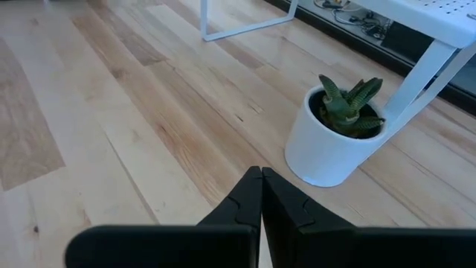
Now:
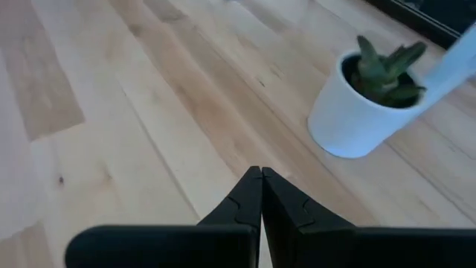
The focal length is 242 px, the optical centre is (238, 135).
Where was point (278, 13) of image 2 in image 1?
[252, 51]
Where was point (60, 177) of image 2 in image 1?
[35, 226]
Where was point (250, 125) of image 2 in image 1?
[230, 160]
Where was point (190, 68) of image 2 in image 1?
[170, 107]
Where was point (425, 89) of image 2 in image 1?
[384, 120]
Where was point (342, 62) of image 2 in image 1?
[309, 99]
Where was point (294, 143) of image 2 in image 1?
hidden
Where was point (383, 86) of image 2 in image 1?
[347, 119]
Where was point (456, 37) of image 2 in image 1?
[411, 67]
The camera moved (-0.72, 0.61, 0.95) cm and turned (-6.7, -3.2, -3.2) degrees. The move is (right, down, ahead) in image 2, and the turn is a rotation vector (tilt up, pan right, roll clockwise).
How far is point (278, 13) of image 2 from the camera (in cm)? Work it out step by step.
Same point in image 1: (252, 51)
Lens distortion: small
Corrected for the turn = (252, 51) rotated by (6.7, 3.2, 3.2) degrees = (272, 19)
Shift in x = 272 - 278 = -6 px, too small to triangulate
Depth ≈ 37.1 cm
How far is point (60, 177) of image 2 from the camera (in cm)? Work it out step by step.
Same point in image 1: (35, 226)
Lens distortion: small
Corrected for the turn = (35, 226) rotated by (6.7, 3.2, 3.2) degrees = (59, 182)
Shift in y = 182 - 177 = 5 px, too small to triangulate
Depth ≈ 19.0 cm
